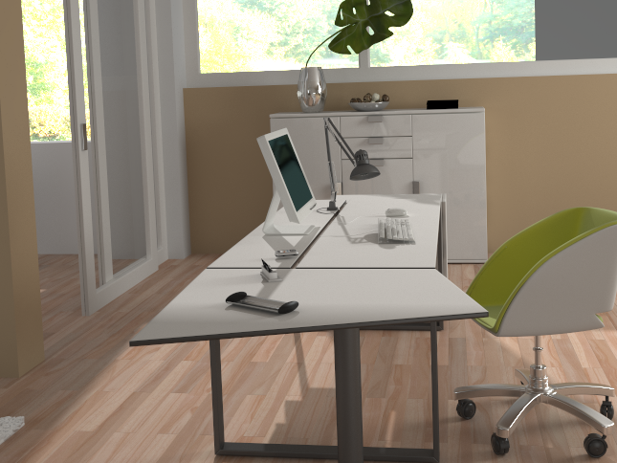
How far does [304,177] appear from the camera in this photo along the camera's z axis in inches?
149

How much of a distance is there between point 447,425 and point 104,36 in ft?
10.8

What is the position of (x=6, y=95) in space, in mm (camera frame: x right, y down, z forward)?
(-1390, -628, 3850)

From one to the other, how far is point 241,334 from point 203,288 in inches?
20.0

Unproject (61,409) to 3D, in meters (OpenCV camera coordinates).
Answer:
(-1.03, 0.74, 3.62)

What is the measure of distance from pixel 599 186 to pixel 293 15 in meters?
2.60

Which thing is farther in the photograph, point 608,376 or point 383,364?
point 383,364

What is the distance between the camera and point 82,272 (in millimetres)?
4991

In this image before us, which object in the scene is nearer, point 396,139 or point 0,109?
point 0,109

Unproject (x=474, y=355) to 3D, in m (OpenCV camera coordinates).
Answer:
(0.80, 0.59, 4.08)

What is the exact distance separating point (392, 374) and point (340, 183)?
235cm

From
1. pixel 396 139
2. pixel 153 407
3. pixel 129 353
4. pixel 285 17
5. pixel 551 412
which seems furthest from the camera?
pixel 285 17

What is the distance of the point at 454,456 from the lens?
305 centimetres

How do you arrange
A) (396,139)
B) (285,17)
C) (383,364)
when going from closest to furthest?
(383,364) → (396,139) → (285,17)

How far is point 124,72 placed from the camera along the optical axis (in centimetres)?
556

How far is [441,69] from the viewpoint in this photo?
620 centimetres

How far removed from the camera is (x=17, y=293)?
400cm

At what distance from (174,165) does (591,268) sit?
13.2 feet

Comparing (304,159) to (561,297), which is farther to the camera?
(304,159)

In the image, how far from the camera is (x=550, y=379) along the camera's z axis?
3739 mm

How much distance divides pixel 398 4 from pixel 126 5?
1890mm

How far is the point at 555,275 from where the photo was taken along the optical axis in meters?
2.96

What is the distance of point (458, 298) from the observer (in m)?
2.46
